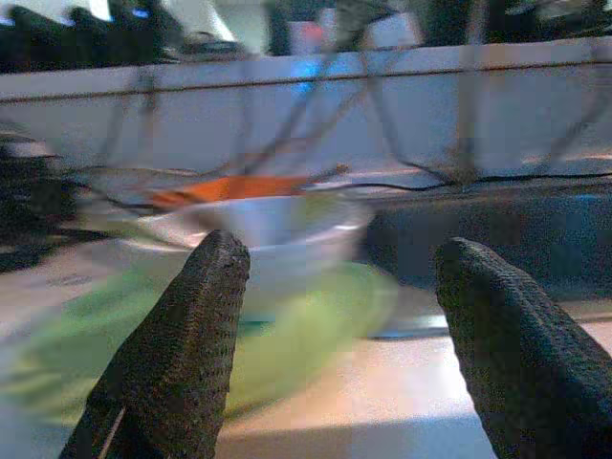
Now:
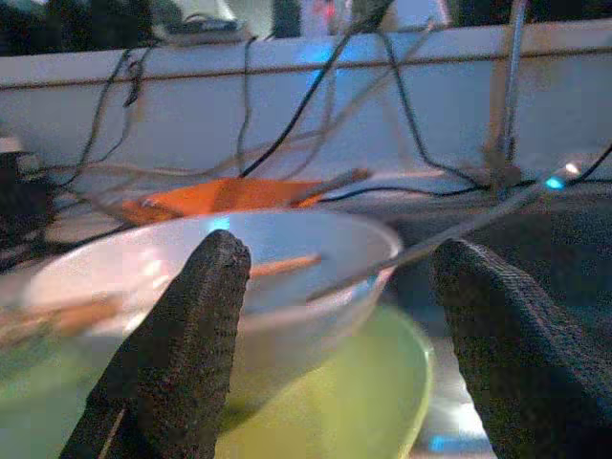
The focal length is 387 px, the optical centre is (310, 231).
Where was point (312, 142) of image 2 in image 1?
[303, 144]
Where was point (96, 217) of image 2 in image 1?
[116, 212]
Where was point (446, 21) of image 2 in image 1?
[415, 41]
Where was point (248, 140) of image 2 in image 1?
[247, 142]
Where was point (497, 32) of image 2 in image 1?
[460, 51]
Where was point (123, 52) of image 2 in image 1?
[139, 68]
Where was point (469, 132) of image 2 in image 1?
[438, 135]
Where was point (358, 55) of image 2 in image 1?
[341, 70]
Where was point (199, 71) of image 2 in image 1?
[204, 84]
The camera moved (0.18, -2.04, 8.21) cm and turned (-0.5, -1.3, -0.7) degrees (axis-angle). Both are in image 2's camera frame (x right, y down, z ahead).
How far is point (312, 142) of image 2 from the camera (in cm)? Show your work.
Same point in image 1: (303, 144)
Lens distortion: small
Without the rotation = (303, 144) rotated by (0.5, 1.3, 0.7) degrees = (313, 140)
Parallax in y = 140 − 142 = -2 px, too small to triangulate
Depth by eye ≈ 56.1 cm
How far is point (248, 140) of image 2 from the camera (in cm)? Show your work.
Same point in image 1: (247, 142)
Lens distortion: small
Without the rotation = (247, 142) rotated by (0.5, 1.3, 0.7) degrees = (257, 138)
Parallax in x = 257 − 248 = 9 px, too small to triangulate
Depth by eye ≈ 55.4 cm
